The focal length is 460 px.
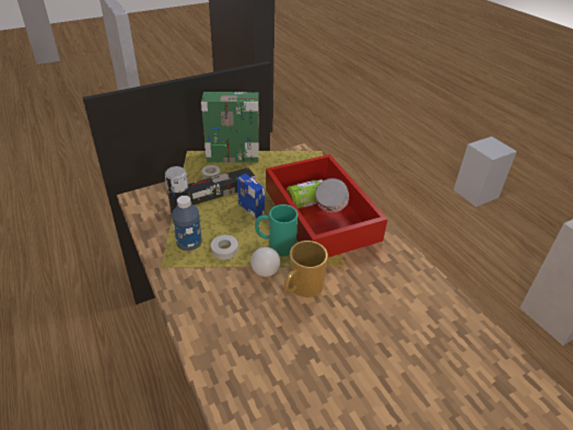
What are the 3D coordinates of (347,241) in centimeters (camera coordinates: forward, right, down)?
(112.3, 14.4, 6.1)

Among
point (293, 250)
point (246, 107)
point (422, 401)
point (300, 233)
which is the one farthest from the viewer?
point (246, 107)

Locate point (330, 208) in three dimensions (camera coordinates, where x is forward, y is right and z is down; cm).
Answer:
(117.8, 11.1, -1.8)

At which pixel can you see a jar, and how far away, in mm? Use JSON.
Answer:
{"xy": [303, 194], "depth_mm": 1221}

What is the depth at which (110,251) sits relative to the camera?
222.2 cm

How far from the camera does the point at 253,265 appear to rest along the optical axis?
3.452ft

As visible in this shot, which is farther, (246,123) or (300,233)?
(246,123)

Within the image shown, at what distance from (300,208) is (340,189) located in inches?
5.28

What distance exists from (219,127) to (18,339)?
1260 mm

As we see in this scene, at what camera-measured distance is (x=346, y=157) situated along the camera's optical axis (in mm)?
2891

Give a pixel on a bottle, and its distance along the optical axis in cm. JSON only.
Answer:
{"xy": [186, 224], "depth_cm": 107.6}

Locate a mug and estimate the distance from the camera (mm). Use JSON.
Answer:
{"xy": [280, 231], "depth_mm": 1077}

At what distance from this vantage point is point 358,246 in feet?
3.786

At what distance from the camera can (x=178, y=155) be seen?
1.639 meters

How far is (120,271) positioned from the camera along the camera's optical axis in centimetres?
212.7

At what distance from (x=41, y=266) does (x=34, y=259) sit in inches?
2.45

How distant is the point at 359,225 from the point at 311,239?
12.3 cm

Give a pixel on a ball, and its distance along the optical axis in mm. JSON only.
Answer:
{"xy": [265, 262], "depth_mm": 1037}

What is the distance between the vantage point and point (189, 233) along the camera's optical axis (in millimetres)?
1097

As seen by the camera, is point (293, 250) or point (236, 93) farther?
point (236, 93)

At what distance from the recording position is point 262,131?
5.774ft
